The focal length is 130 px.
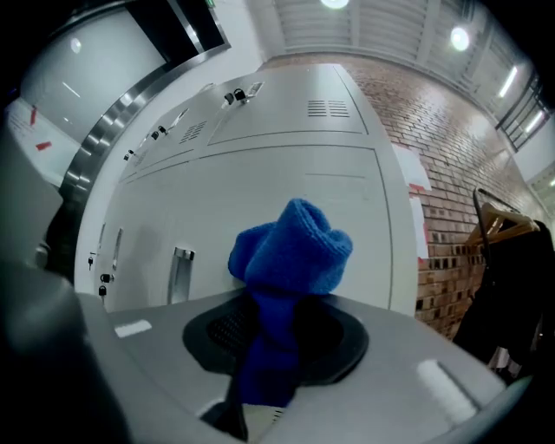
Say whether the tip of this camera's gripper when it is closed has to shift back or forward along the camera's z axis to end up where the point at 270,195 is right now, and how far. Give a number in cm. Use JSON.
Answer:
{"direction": "forward", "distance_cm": 3.1}

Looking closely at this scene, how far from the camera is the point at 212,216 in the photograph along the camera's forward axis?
0.479 ft

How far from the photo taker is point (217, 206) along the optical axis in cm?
14.9

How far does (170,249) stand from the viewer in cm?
14.8

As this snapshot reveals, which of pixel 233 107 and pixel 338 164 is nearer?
pixel 338 164

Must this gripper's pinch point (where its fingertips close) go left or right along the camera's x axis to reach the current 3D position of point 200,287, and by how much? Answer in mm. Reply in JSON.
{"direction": "left", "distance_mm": 78}

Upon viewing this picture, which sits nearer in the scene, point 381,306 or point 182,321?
point 182,321

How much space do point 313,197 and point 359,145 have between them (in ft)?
0.318

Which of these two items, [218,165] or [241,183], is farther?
[218,165]

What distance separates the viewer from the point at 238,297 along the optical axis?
0.076 m

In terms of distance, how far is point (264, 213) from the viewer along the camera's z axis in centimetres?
13.2

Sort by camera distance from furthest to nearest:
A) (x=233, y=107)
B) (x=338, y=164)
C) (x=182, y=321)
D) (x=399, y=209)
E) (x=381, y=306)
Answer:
(x=233, y=107) > (x=338, y=164) > (x=399, y=209) > (x=381, y=306) > (x=182, y=321)

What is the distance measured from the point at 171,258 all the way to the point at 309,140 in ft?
0.788

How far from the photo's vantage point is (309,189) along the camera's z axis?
0.129 m

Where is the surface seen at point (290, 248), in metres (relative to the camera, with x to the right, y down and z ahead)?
(0.006, 0.014, 0.065)

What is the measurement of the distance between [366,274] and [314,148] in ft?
0.479

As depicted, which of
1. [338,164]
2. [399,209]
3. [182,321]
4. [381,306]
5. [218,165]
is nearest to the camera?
[182,321]

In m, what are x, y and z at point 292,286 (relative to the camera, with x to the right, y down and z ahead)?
(0.008, 0.036, 0.068)

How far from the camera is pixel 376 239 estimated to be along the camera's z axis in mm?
100

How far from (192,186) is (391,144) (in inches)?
11.19

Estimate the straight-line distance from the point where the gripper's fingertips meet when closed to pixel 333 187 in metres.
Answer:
0.109

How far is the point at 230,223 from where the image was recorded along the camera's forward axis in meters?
0.138

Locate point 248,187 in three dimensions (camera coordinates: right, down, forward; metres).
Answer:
(-0.035, -0.039, 0.147)

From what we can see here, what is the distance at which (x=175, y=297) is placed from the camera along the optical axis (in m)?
0.125

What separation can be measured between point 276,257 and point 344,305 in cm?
5.0

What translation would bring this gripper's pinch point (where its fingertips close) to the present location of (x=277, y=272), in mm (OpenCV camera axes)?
(6, -25, -37)

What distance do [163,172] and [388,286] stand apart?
0.396m
